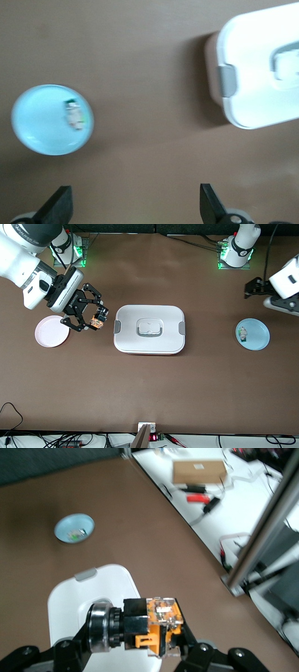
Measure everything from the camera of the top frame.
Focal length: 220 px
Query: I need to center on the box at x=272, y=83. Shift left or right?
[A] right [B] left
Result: [A]
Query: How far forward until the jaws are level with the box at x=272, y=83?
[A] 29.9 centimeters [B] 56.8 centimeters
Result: [A]
